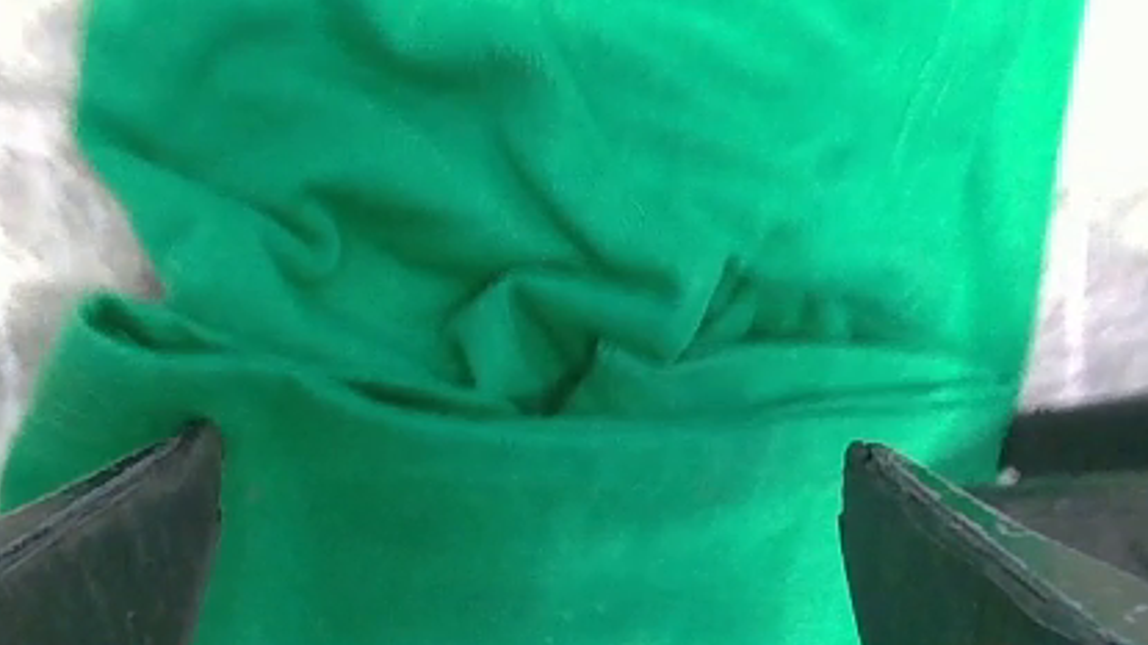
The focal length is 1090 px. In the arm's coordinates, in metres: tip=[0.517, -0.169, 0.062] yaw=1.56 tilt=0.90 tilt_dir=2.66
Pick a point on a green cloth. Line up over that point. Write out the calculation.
Green cloth: at (579, 48)
Where the gripper would land: (428, 417)
Gap right in the image ≈ 0.029 m
Gap up in the image ≈ 0.063 m
Image right, in the arm's axes = (cos(yaw), sin(yaw)) = (cos(1.56), sin(1.56)) = (0.011, 1.000)
Image up, in the arm's axes = (-sin(yaw), cos(yaw)) = (-1.000, 0.011)
Move = gap right × image right + gap up × image up = 0.029 × (0.011, 1.000) + 0.063 × (-1.000, 0.011) = (-0.063, 0.030) m
Target = tip + move = (0.517, -0.169) + (-0.063, 0.030) = (0.454, -0.139) m
Distance to move = √((-0.063)² + 0.030²) = 0.070 m
Already lined up (within 0.02 m)? 0.070 ≥ 0.02, so no
